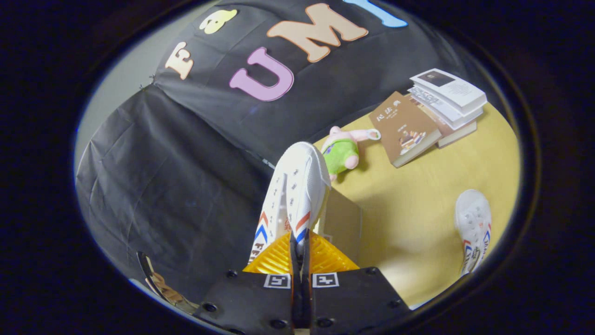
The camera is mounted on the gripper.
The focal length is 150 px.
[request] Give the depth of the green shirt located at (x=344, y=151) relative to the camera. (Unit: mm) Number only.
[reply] 428
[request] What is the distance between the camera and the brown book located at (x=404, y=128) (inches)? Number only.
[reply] 13.5
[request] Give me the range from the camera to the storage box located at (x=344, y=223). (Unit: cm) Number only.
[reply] 28.8
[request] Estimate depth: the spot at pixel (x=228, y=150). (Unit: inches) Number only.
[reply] 36.6
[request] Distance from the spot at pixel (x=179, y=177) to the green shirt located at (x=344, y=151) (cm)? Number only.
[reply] 83.6
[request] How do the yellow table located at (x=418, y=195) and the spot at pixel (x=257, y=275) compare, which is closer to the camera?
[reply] spot at pixel (x=257, y=275)
